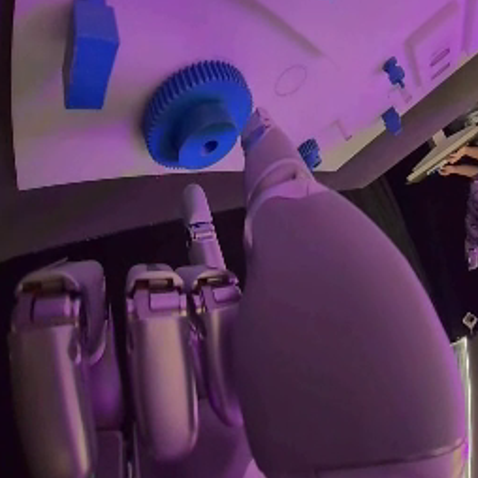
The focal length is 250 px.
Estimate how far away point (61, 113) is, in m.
0.082
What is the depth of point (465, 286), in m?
2.194
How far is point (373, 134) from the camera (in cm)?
31.7
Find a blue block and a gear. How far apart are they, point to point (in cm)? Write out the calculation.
Blue block: pixel (89, 46), depth ≈ 4.9 cm
Gear: pixel (202, 115), depth ≈ 10.6 cm
Gap across the image ≈ 1.8 cm
Depth gap = 10.6 − 4.9 = 5.7 cm
Total distance = √(gap across the image² + depth gap²) = √(1.8² + 5.7²) = 6.0 cm
